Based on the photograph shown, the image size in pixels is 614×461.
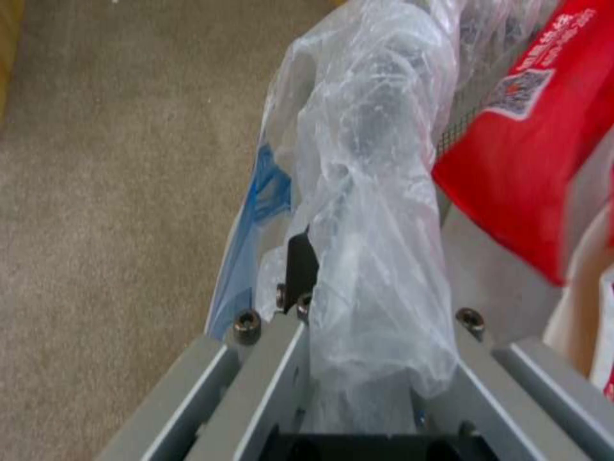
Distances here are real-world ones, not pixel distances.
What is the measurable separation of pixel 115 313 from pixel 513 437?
453mm

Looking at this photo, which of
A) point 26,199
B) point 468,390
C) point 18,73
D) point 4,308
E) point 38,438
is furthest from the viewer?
point 18,73

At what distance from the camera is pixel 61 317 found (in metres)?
0.40

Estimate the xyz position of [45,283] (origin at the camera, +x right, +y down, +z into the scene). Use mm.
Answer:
(-349, 54, 410)

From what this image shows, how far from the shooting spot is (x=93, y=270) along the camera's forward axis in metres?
0.42

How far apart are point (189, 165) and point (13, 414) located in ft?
1.03

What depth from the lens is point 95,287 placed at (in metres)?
0.41

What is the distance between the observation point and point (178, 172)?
1.631 ft

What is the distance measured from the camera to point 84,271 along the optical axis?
1.385 feet

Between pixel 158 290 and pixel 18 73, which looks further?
pixel 18 73

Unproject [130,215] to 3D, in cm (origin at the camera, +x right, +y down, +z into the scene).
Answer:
(-26.4, -1.5, 46.1)

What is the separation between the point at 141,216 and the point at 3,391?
215 millimetres

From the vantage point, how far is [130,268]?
0.43 m

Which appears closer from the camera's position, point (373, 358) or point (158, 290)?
point (373, 358)

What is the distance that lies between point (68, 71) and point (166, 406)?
0.67 metres

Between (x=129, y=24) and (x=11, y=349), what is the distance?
480mm

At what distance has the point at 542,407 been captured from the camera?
0.07 m

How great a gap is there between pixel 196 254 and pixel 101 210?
154mm

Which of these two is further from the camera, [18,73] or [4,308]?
[18,73]

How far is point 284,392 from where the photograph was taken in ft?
0.26

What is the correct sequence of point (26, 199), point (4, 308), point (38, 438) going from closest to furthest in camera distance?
point (38, 438)
point (4, 308)
point (26, 199)

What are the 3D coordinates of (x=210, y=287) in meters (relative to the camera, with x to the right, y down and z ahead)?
(-0.135, 0.059, 0.429)

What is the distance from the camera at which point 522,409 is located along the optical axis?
6.7cm
